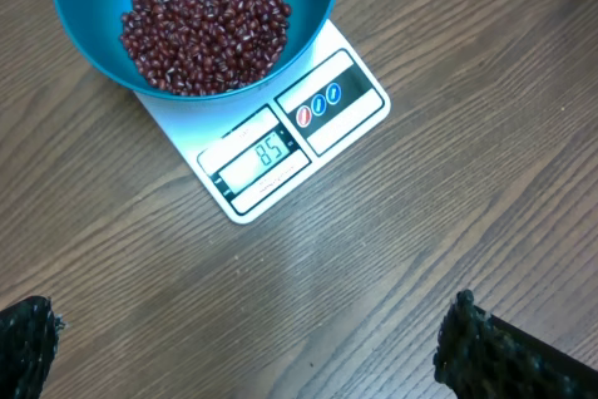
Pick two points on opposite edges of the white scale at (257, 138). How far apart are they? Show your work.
Physical size ≈ 15.3 cm
Opposite edges: (187, 162), (347, 42)
Size in the image = √((347 - 187)² + (162 - 42)²) = 200 px
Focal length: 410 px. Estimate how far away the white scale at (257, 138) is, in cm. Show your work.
Depth = focal length · physical size / size in the image = 410 · 15.3 / 200 = 31.4 cm
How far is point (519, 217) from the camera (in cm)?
31.5
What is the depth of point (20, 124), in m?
0.325
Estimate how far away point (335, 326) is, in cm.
30.5
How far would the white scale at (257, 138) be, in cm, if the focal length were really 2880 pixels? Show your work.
Depth = focal length · physical size / size in the image = 2880 · 15.3 / 200 = 220.3 cm
